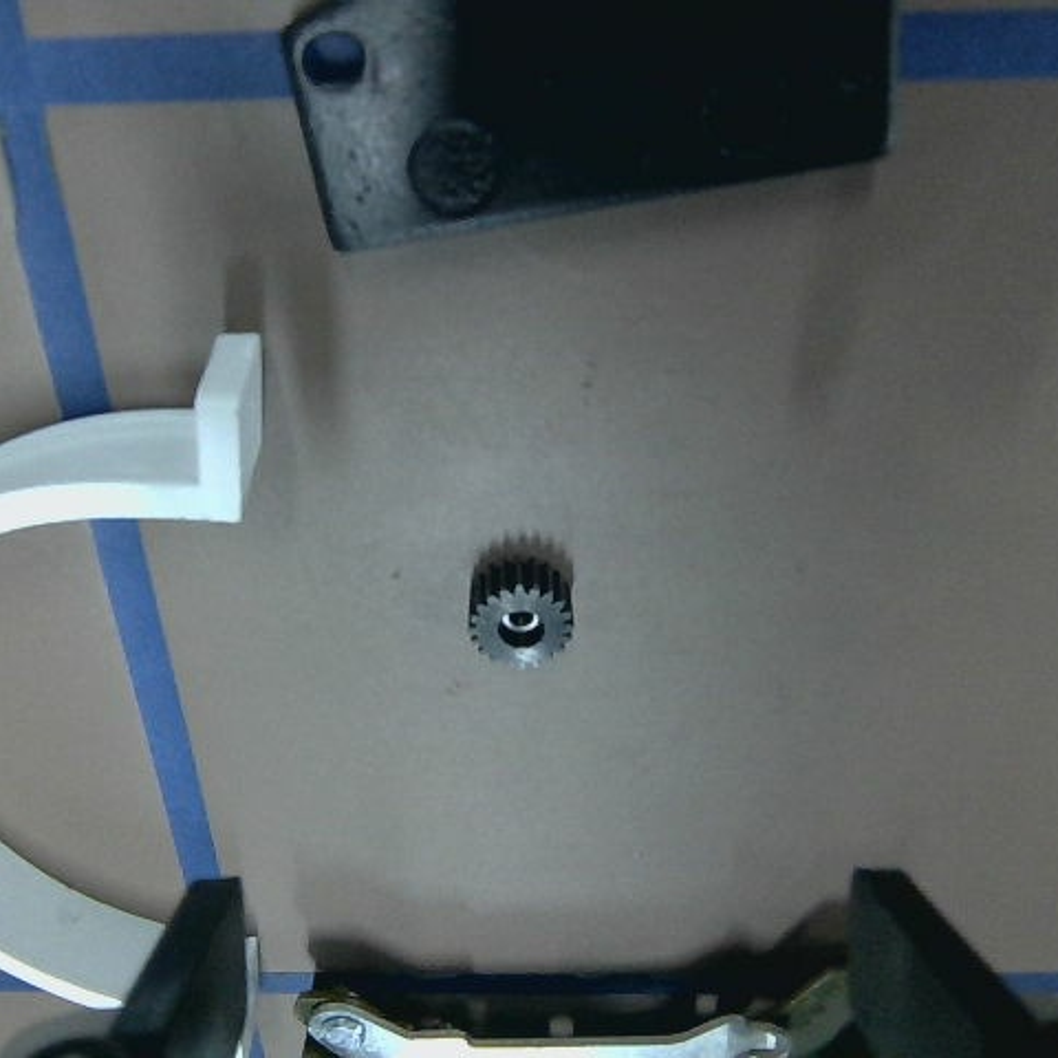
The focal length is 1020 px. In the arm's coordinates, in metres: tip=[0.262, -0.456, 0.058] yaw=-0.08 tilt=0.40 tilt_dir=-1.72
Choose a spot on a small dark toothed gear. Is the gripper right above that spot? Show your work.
Small dark toothed gear: pixel (523, 607)
Spot straight below the gripper: (531, 672)
Error right in the image ≈ -0.001 m
Error up in the image ≈ 0.016 m
Image right, in the arm's axes = (cos(yaw), sin(yaw)) = (cos(-0.08), sin(-0.08)) = (0.997, -0.080)
Image up, in the arm's axes = (-sin(yaw), cos(yaw)) = (0.080, 0.997)
Move = error right * image right + error up * image up = -0.001 * (0.997, -0.080) + 0.016 * (0.080, 0.997) = (0.000, 0.016) m
New position = tip + move = (0.262, -0.456) + (0.000, 0.016) = (0.262, -0.440) m
Length of the move = sqrt(0.000^2 + 0.016^2) = 0.016 m
Lined up (within 0.02 m)? 0.016 < 0.02, so yes
